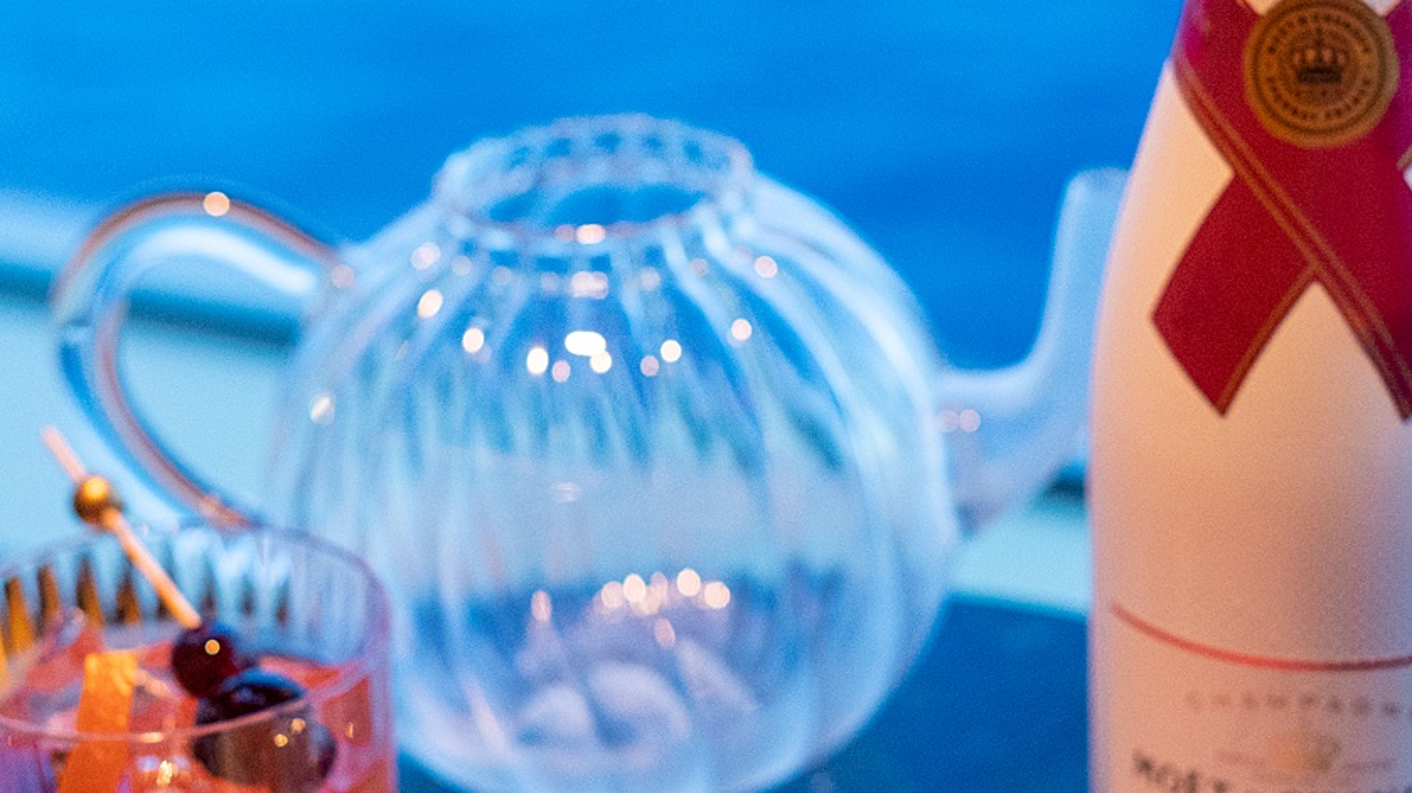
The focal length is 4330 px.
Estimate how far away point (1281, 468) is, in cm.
78.6
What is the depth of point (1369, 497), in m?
0.781
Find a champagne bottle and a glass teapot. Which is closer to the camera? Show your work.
Champagne bottle: pixel (1321, 361), depth ≈ 78.4 cm
Glass teapot: pixel (620, 447), depth ≈ 89.7 cm
Depths: 78.4 < 89.7
Closer: champagne bottle
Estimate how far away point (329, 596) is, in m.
0.846
